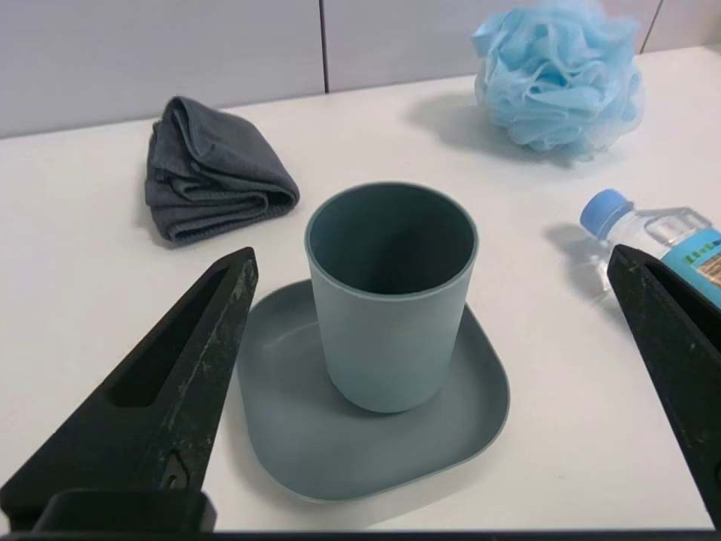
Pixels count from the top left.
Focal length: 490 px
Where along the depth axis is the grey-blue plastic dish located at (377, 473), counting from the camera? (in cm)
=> 23.5 cm
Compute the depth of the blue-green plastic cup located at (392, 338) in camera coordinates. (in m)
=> 0.196 m
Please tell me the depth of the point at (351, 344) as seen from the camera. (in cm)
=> 20.8 cm
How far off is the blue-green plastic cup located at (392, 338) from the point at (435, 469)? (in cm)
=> 8.4 cm
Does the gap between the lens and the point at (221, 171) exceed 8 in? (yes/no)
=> yes
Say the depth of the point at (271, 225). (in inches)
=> 14.4 in
